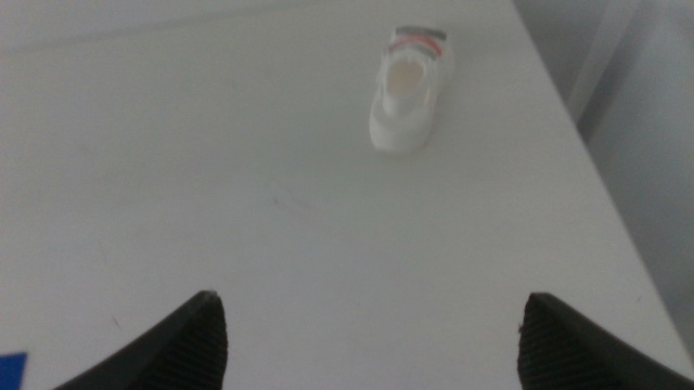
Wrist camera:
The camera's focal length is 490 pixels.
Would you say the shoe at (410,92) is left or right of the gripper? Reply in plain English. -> Relative to the gripper, the shoe at (410,92) is on the right.
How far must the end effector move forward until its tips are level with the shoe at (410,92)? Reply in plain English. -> In the pointing direction, the distance still to close between the jaws and the shoe at (410,92) is 0.271m.
